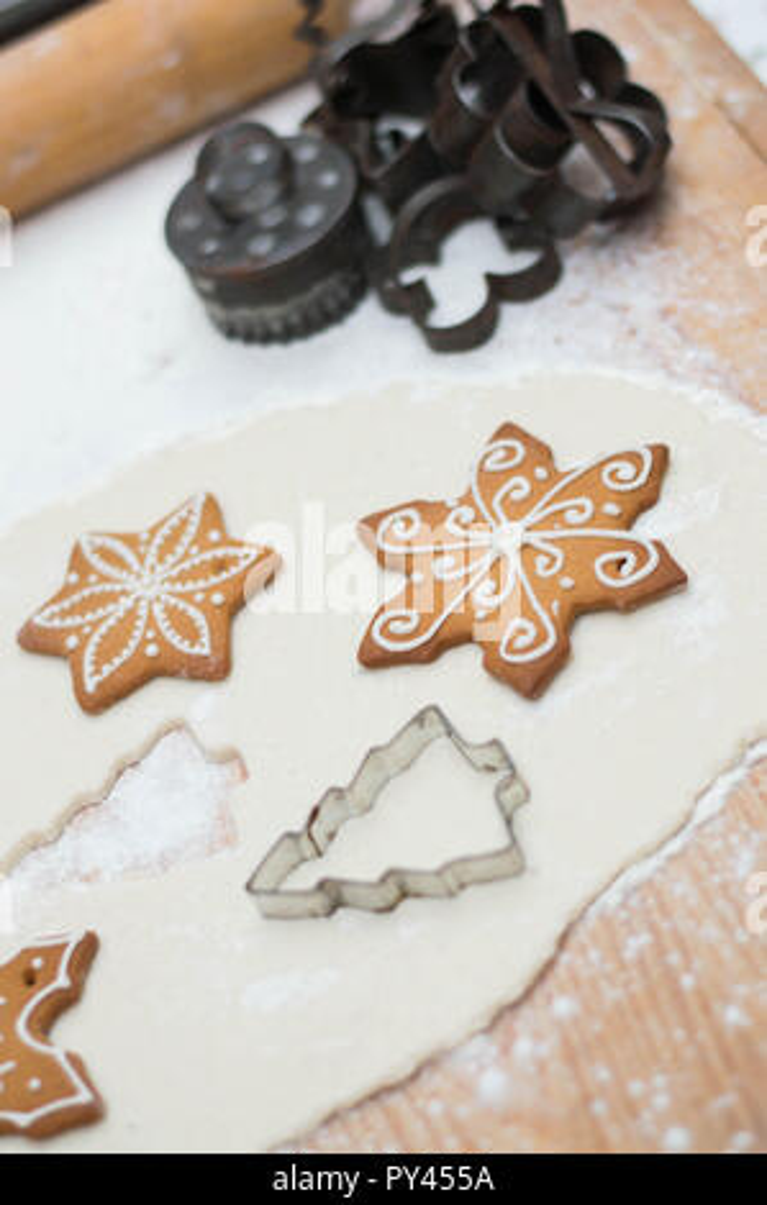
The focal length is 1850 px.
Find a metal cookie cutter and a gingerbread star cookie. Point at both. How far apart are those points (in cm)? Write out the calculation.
Metal cookie cutter: at (362, 806), depth ≈ 43.7 cm
Gingerbread star cookie: at (519, 560), depth ≈ 45.7 cm
Difference in the image plane ≈ 7.0 cm
Depth difference = 45.7 - 43.7 = 2.0 cm
Straight-line distance = √(difference in the image plane² + depth difference²) = √(7.0² + 2.0²) = 7.3 cm
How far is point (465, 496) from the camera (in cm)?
47.5
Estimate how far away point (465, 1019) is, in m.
0.411
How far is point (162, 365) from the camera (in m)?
0.552
